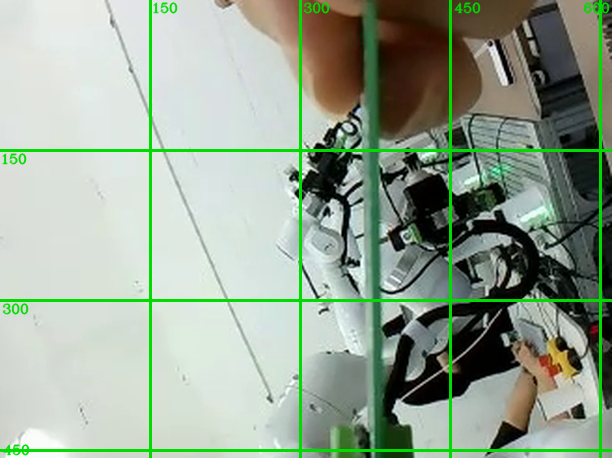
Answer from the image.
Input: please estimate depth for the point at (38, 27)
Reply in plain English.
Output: It's 4.74 m away.
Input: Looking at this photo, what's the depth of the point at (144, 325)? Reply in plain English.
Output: The camera is 5.37 m from the point at (144, 325).
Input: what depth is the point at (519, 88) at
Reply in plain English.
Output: 1.70 m or so.
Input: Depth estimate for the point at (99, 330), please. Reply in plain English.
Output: Around 5.35 m.
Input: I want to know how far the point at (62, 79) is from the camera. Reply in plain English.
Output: Its depth is about 4.85 m.
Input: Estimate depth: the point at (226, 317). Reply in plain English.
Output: 5.39 m.
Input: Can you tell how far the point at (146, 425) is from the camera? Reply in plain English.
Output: Maybe 5.58 m.
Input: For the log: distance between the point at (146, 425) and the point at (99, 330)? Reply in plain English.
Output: Roughly 0.95 m in a straight line.
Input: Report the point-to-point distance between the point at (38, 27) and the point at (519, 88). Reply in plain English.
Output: Straight line: 4.18 m.
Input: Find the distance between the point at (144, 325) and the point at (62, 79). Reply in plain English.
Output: It comes to 2.07 m.
